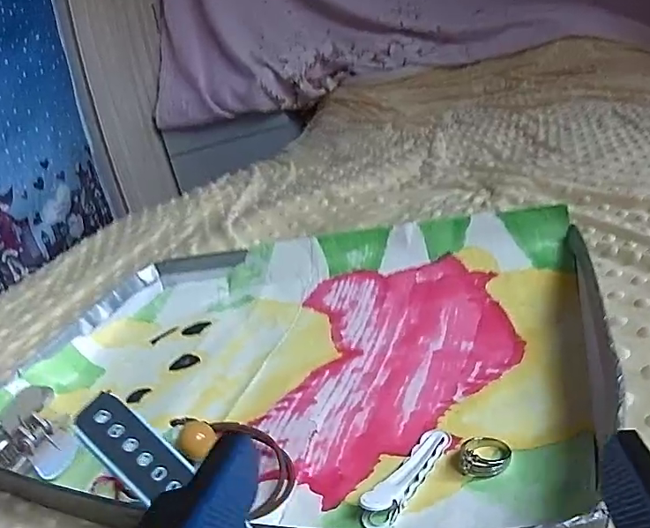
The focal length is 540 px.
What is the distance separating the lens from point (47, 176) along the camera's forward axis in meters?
1.11

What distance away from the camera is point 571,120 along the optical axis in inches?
27.86

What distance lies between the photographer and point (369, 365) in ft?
0.96

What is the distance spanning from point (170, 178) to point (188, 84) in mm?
289

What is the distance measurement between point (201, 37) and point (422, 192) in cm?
119.2

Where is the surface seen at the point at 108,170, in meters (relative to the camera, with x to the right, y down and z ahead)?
(-0.593, -0.254, 1.381)

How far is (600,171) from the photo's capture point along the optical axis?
1.567 feet

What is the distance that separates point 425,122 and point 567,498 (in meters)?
0.82

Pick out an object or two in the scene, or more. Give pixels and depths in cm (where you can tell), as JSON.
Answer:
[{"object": "white hair clip", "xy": [407, 482], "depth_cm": 19.7}, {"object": "silver ring", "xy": [484, 456]}, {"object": "blue watch strap", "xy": [130, 446], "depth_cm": 14.4}]

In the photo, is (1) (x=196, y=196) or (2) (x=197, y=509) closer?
(2) (x=197, y=509)

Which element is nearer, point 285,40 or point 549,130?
point 549,130

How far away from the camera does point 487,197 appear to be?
0.50 meters

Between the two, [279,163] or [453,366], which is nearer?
[453,366]

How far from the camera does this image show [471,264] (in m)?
0.34

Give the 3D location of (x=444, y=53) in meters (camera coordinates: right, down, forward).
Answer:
(0.270, -0.508, 1.208)

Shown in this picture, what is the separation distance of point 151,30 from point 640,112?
1404mm

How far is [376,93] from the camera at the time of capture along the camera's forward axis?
1216 millimetres

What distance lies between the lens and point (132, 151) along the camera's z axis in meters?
1.46
